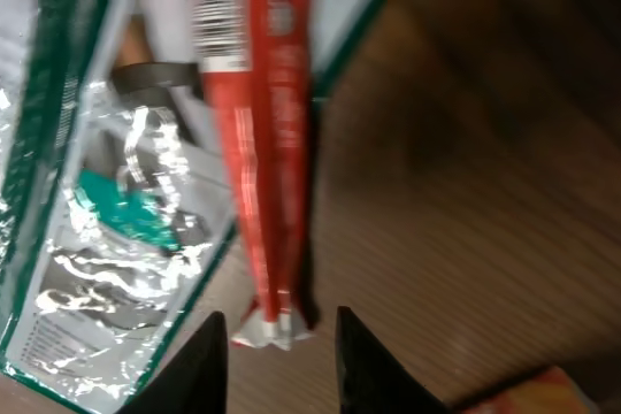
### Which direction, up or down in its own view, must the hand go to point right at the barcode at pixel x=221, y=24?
up

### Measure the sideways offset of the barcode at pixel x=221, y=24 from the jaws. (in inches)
0.6 left

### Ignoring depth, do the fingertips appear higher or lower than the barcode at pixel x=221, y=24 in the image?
lower

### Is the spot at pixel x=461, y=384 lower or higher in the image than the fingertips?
lower

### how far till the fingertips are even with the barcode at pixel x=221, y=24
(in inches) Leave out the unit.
1.6

